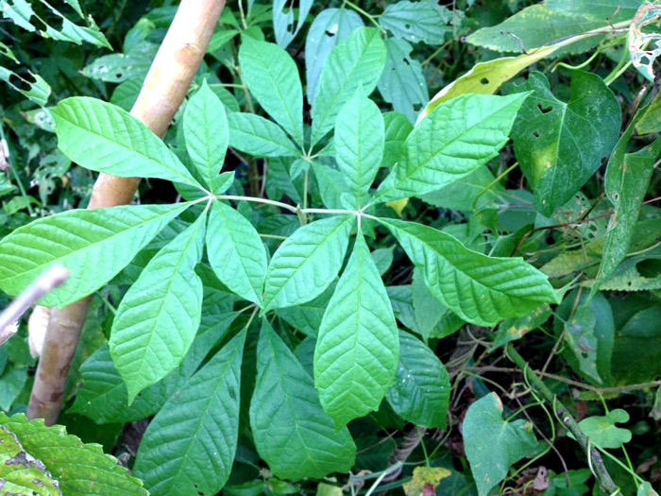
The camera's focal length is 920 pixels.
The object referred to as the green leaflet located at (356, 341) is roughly 12.0 cm long.
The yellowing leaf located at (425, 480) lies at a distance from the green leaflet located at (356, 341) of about 24.4 cm.
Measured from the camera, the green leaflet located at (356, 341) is 56.3 cm away.
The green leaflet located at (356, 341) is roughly 4.9 cm across.
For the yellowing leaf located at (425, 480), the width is 2.5 cm.
